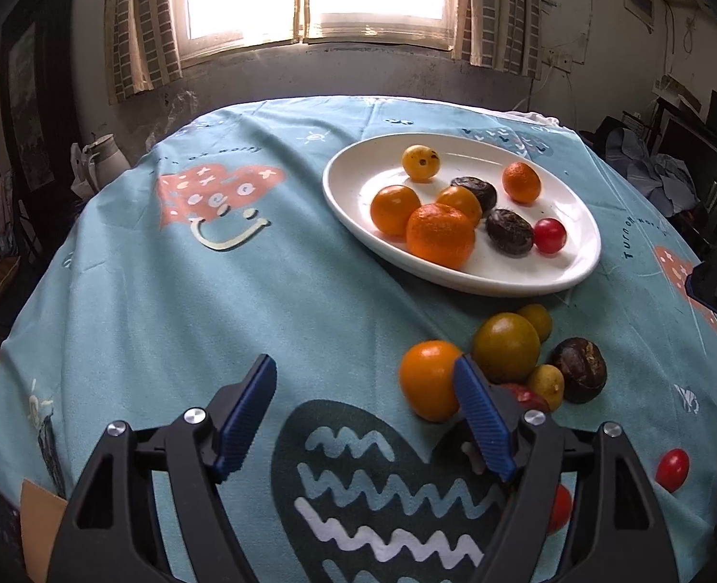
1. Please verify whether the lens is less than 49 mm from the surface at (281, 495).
no
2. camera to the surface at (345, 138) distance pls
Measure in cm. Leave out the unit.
34.3
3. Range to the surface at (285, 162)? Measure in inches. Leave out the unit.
11.7
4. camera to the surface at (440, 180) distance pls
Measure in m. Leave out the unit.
0.284
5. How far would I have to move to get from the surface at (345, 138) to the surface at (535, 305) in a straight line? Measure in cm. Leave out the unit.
30.4
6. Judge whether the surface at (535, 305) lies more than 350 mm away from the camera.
no
